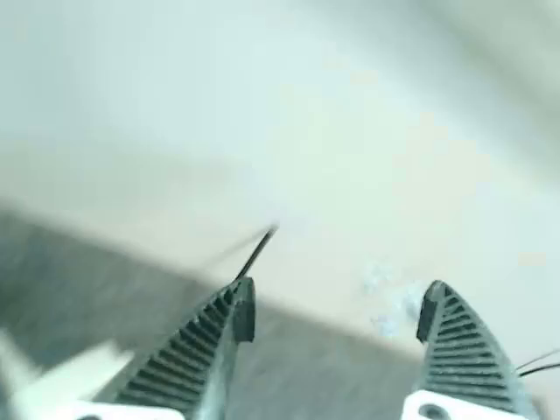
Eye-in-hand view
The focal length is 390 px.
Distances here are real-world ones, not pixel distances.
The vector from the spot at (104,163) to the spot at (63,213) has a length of 5.9 cm.
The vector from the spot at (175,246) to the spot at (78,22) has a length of 15.7 cm.
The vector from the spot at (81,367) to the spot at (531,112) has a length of 27.0 cm.
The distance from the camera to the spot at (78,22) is 18.2 cm.
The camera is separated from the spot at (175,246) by 29.0 cm.
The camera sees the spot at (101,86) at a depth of 20.5 cm.
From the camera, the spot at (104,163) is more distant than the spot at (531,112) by 3.4 cm.
